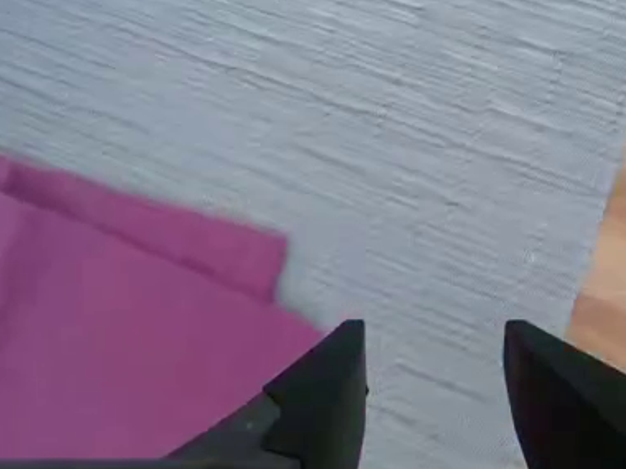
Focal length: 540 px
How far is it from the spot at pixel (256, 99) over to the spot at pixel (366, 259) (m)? The estimated distance from the spot at pixel (366, 259) to the spot at pixel (256, 99) is 0.076m.
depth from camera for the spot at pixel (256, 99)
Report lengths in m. The photo places the spot at pixel (256, 99) at a depth of 0.214m.
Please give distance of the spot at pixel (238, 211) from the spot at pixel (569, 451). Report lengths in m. Taking depth into account, the spot at pixel (238, 211) and the spot at pixel (569, 451) are 0.157m apart.
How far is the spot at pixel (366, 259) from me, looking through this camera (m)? Seen from the camera, the spot at pixel (366, 259) lies at a depth of 0.195m.
